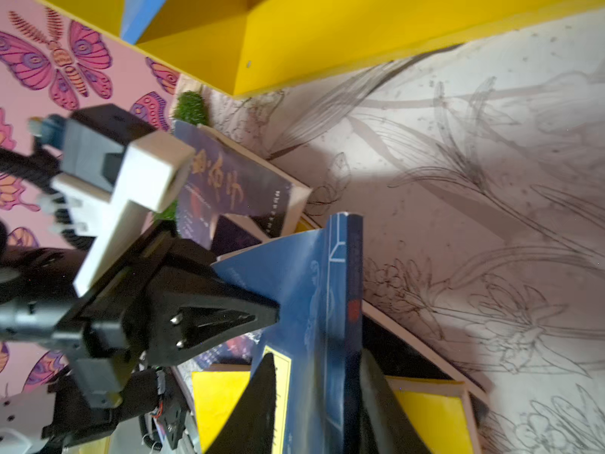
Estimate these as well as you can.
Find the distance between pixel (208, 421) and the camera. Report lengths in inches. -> Roughly 8.4 inches.
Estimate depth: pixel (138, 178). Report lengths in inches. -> Roughly 4.6 inches.
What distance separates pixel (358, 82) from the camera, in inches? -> Roughly 8.6 inches.
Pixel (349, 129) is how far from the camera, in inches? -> Roughly 8.7 inches.
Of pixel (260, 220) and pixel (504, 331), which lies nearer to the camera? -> Pixel (504, 331).
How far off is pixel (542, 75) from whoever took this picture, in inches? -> Roughly 5.1 inches.
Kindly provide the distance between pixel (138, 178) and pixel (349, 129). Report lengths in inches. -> Roughly 6.5 inches.
